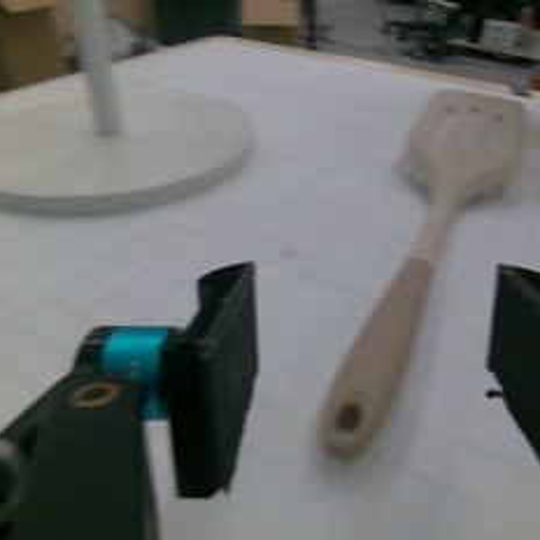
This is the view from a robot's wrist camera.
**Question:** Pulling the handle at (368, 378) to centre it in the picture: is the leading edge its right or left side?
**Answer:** left

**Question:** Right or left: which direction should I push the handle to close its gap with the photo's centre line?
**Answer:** left

